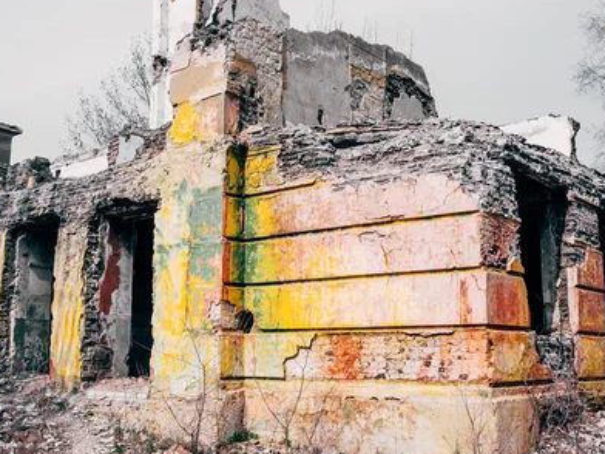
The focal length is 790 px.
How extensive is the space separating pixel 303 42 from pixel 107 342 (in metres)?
5.24

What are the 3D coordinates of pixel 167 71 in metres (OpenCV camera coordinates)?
(-3.71, -4.26, 21.61)

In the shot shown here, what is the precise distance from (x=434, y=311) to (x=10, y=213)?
7.73 m

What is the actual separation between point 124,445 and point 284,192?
11.4 feet

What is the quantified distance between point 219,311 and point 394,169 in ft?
8.46

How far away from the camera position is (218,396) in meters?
8.84

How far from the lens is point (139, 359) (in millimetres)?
12375

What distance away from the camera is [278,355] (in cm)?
890

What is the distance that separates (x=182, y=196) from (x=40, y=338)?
4.49 metres

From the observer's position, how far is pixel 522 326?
786 cm

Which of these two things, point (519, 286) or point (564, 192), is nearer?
point (519, 286)

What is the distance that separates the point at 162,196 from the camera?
32.7 ft

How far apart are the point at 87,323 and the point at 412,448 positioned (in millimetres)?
5248

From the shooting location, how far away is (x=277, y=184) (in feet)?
30.2

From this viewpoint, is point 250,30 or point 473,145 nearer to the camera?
point 473,145

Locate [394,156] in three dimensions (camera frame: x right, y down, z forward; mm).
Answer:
(960, -737, 8351)

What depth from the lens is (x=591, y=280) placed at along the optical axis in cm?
937

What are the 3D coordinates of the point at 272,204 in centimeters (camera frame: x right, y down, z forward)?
(-35, -26, 926)

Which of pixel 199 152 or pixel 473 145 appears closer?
pixel 473 145

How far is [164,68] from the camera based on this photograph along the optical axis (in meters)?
21.7

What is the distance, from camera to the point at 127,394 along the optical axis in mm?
9941
